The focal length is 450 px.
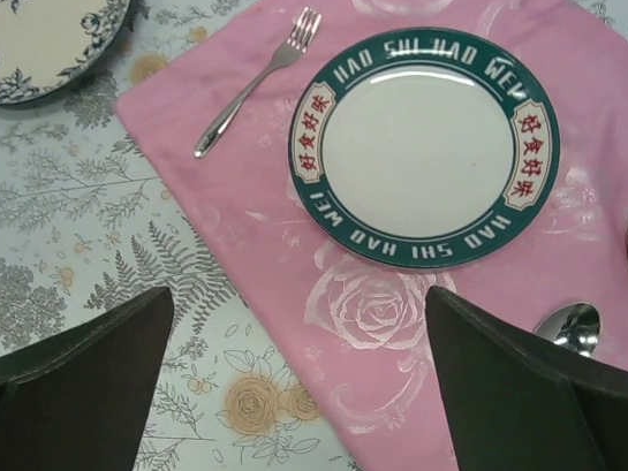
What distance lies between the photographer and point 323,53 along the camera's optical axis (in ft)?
1.30

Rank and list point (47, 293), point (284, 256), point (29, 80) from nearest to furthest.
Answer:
point (284, 256)
point (47, 293)
point (29, 80)

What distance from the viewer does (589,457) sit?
0.07 metres

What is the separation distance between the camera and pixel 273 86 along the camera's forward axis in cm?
39.5

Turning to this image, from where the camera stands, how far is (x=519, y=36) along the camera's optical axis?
1.201ft

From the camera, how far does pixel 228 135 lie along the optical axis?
38.9 cm

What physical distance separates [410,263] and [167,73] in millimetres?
274

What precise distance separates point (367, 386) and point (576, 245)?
0.593ft

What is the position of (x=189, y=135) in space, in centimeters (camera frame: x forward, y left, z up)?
(39.4, 10.9, 8.8)

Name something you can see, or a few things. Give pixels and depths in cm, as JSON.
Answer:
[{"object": "pink placemat", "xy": [243, 212], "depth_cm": 36.8}]

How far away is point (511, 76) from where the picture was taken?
0.35 m

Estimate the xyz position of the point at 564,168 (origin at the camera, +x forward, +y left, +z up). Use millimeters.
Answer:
(336, -184, 49)

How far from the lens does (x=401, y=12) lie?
0.39 meters

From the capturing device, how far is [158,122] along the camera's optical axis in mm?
401

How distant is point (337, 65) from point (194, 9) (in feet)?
0.56

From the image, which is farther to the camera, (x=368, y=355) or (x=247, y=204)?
(x=247, y=204)

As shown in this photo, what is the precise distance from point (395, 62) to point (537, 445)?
0.35 m

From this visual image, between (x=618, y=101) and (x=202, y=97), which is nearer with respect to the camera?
(x=618, y=101)
